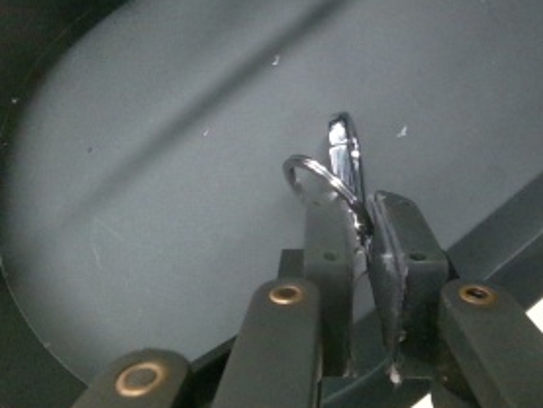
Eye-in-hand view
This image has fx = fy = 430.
(1) the surface at (440, 375) further from lens than the small metal clip at (345, 157)
[a] Yes
[b] No
Solution: b
(2) How far does the camera sit from the black oval tray at (146, 112)?
[a] 0.143 m
[b] 0.038 m
[c] 0.073 m
Solution: a
(3) What margin of depth does the surface at (267, 206) have over the surface at (157, 405)?
[a] 0.025 m
[b] 0.086 m
[c] 0.046 m
Solution: b
(4) Depth to the surface at (18, 401), please.
[a] 0.057 m
[b] 0.027 m
[c] 0.121 m
[d] 0.013 m
Solution: c
